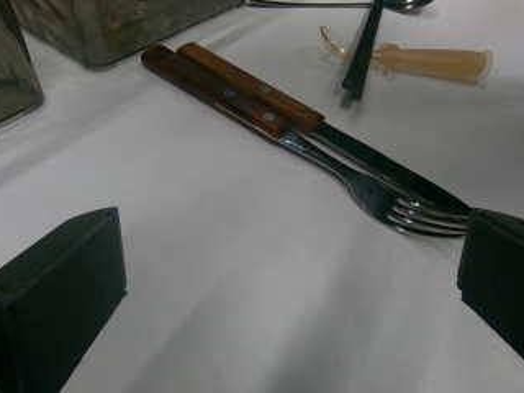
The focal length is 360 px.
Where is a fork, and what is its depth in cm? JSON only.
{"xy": [410, 216], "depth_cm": 16.5}
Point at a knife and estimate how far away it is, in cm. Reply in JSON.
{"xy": [303, 117], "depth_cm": 19.0}
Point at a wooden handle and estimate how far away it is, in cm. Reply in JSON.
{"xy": [238, 77], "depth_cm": 20.3}
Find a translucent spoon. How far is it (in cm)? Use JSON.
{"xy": [462, 66], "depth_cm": 25.2}
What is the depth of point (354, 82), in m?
0.208
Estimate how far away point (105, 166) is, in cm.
16.3
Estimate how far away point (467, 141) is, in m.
0.214
